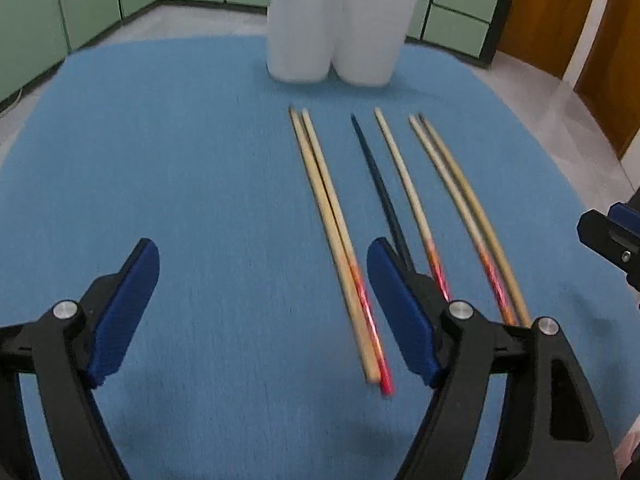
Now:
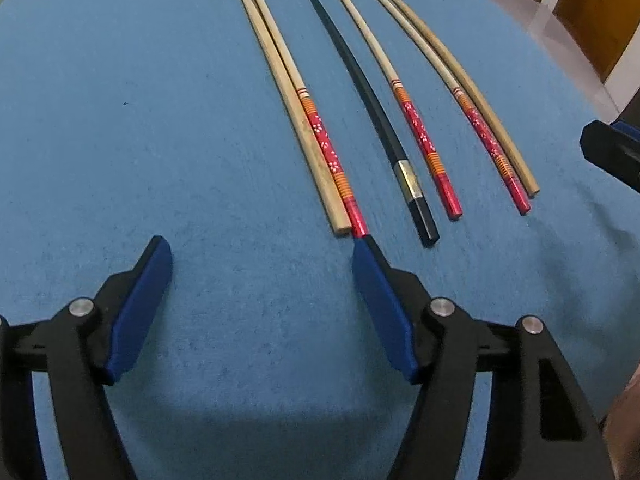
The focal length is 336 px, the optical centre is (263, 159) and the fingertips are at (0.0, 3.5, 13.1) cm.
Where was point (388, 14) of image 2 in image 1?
[427, 157]
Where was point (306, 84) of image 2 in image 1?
[353, 242]
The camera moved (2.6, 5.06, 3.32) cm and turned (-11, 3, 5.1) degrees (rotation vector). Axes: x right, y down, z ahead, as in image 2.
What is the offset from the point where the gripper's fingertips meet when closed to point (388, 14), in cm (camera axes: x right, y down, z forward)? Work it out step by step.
Match in image 1: (427, 157)
Lens distortion: too large to triangulate
Depth ≈ 24.1 cm
Right of the camera ≈ 10.2 cm
Down from the camera ≈ -11.8 cm
From the fingertips = (right, down, depth) − fingertips = (10.2, -11.8, 24.1) − (0.0, 3.5, 13.1) = (10.2, -15.3, 11.0) cm
Is that point where the fingertips would close? no
